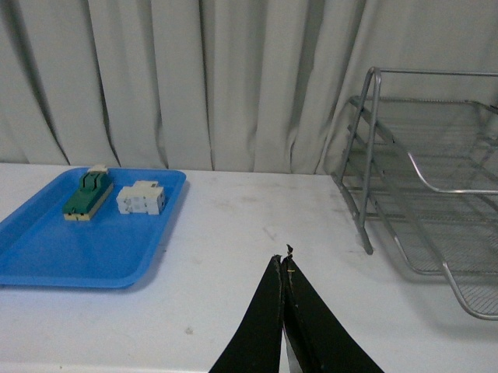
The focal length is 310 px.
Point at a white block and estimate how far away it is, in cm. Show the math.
Location: (142, 198)
Opposite edges: (117, 196), (164, 198)
Apparent size = sqrt((164 - 117)^2 + (198 - 196)^2) = 47 px
True size ≈ 8.2 cm
Depth = focal length * true size / apparent size = 310 * 8.2 / 47 = 54.1 cm
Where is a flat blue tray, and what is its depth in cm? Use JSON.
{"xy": [47, 249], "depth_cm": 48.8}
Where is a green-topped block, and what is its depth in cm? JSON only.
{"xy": [87, 193], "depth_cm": 57.1}
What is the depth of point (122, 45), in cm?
57.9
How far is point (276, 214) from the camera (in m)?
0.591
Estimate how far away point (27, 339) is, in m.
0.358
